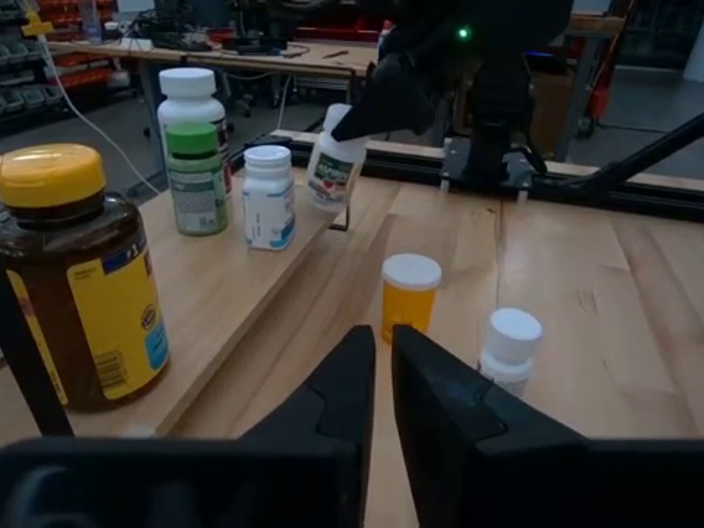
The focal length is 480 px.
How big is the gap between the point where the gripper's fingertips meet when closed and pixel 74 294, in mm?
182

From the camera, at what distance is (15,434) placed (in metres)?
0.25

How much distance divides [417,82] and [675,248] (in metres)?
0.41

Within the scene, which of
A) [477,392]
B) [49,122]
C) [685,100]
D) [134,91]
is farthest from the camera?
[685,100]

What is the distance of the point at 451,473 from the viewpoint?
0.07 m

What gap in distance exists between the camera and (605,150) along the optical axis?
2.99 m

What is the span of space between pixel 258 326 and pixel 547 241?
0.36 m

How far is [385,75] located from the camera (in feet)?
1.12

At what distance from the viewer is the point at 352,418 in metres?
0.06

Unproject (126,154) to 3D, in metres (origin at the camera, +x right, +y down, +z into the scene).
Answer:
(-1.413, -0.686, 2.957)

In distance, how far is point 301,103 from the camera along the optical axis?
13.092 ft

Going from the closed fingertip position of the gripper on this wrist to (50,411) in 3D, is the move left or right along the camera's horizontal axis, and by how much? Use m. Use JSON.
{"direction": "left", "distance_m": 0.126}

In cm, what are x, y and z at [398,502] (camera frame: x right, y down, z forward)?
(2.7, 13.9, 27.4)

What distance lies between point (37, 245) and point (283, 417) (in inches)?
7.96

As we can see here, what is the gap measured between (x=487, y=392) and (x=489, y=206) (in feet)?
1.99

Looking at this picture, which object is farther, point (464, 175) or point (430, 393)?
point (464, 175)

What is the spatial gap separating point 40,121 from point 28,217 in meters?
4.09

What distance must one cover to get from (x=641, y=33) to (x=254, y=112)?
12.512 feet

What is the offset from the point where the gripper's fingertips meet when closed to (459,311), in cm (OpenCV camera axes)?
(9.0, 2.4, 32.9)

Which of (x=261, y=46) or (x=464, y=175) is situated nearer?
(x=464, y=175)

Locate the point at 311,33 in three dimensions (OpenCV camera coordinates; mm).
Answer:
(-227, -1298, 2668)

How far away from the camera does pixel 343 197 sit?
18.62 inches

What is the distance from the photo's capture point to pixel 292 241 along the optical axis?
44.6cm

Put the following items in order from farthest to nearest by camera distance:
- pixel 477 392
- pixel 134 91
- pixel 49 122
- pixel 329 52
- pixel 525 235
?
pixel 134 91
pixel 49 122
pixel 329 52
pixel 525 235
pixel 477 392

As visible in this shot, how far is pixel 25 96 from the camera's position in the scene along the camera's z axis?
11.193 ft

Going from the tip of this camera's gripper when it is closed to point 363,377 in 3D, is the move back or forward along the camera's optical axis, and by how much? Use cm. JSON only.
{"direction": "back", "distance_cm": 3.2}

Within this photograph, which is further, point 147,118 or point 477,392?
point 147,118
